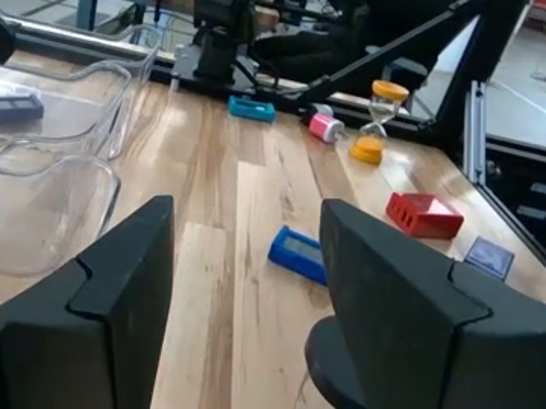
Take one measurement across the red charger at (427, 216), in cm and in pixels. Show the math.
Physical span ≈ 7.4 cm
Edge pixels: (386, 213), (464, 219)
Apparent span = sqrt((464 - 386)^2 + (219 - 213)^2) = 78 px
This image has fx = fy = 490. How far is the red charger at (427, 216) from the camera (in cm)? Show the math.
Distance = focal length * physical span / apparent span = 490 * 7.4 / 78 = 46.5 cm
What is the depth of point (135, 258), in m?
0.076
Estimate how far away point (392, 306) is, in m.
0.073
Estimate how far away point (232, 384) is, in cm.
25.5
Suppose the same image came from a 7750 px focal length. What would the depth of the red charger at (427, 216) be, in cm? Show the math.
Distance = focal length * physical span / apparent span = 7750 * 7.4 / 78 = 735.3 cm
